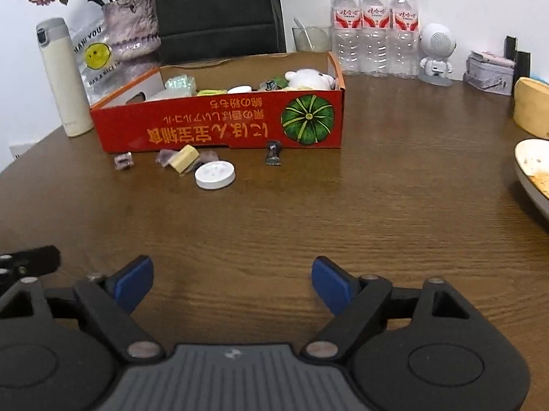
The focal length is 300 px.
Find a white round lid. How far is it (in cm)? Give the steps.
Location: (213, 175)
Opposite edges: (195, 178), (234, 172)
Size in the image = √((234 − 195)² + (178 − 172)²) = 39 px
Actual size ≈ 4.0 cm
Distance = focal length × actual size / size in the image = 300 × 4.0 / 39 = 30.8 cm
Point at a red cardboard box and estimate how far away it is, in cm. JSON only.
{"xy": [304, 118], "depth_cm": 31.9}
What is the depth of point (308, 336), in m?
0.161
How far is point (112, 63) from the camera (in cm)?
70.9
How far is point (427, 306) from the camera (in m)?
0.068
